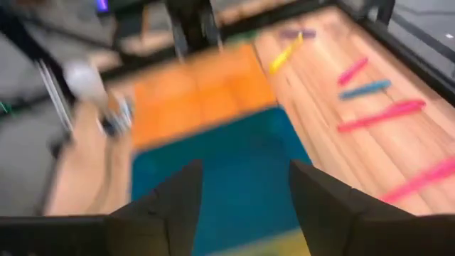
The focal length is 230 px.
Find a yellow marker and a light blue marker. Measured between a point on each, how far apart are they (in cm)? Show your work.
Yellow marker: at (275, 65), depth ≈ 50.6 cm
Light blue marker: at (370, 88), depth ≈ 40.7 cm
Difference in the image plane ≈ 16.4 cm
Depth difference = 50.6 − 40.7 = 9.9 cm
Distance = √(difference in the image plane² + depth difference²) = √(16.4² + 9.9²) = 19.2 cm
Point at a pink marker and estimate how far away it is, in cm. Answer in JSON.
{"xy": [350, 73], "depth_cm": 43.9}
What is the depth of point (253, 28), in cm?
59.9
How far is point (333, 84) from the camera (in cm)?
43.8
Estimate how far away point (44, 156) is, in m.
0.543
